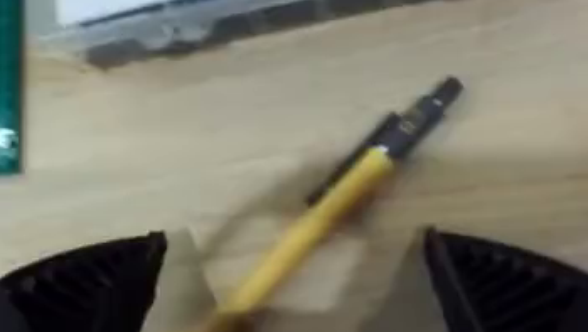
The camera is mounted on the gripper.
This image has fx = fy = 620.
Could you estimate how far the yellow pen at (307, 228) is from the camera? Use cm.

~21.0 centimetres.

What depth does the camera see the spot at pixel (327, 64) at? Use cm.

~22.7 centimetres.

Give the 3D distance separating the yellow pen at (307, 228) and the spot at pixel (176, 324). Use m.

~0.060 metres.

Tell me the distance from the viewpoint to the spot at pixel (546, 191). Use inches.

~8.0 inches.

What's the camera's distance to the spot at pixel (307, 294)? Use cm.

~21.4 centimetres.

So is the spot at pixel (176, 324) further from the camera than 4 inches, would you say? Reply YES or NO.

YES.

